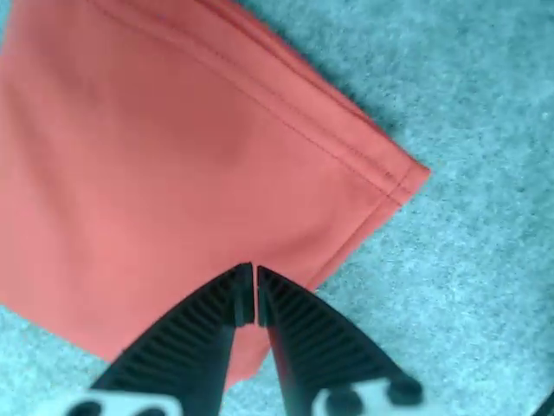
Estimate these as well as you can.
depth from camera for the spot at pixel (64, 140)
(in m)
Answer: About 0.179 metres.
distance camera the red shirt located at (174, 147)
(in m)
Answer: About 0.178 metres.
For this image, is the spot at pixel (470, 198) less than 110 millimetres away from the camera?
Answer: No.
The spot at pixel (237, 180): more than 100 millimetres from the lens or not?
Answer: Yes.
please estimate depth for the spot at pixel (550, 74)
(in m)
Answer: About 0.164 metres.
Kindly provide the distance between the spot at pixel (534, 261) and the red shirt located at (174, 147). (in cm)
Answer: About 18.5 centimetres.
